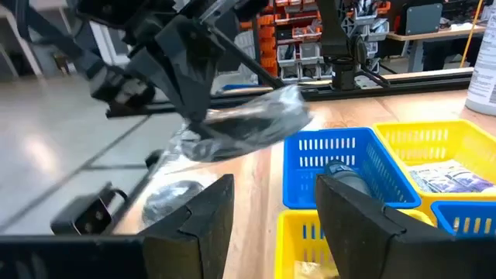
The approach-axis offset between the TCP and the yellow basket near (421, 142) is 211 millimetres.
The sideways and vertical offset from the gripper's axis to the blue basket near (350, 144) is 126 millimetres right and 68 millimetres down.
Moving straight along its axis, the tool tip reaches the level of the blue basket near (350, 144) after 219 millimetres.
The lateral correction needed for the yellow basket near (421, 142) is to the right.
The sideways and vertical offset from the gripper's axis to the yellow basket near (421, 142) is 216 millimetres right and 62 millimetres down.
